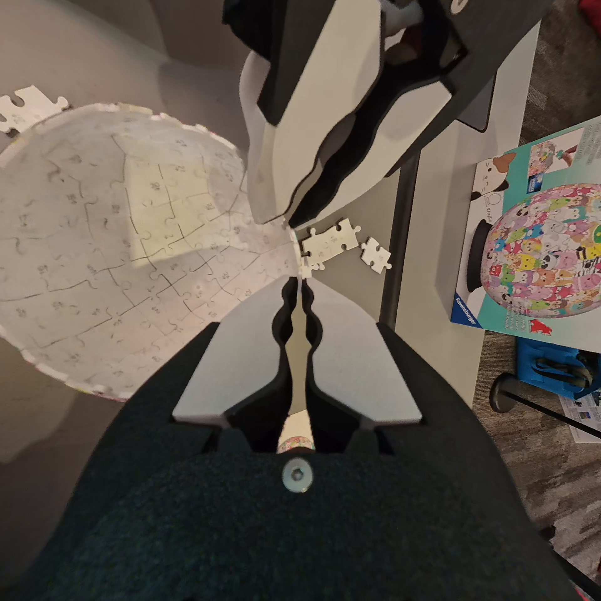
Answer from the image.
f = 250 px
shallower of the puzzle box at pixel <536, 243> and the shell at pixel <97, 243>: shell
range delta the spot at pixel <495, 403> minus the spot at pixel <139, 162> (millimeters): 1317
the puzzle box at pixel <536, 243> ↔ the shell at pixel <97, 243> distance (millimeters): 353
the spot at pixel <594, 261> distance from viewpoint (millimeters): 202
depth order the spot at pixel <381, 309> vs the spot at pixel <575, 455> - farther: spot at pixel <575, 455>
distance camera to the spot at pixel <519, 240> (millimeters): 252
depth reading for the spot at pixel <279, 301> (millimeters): 104
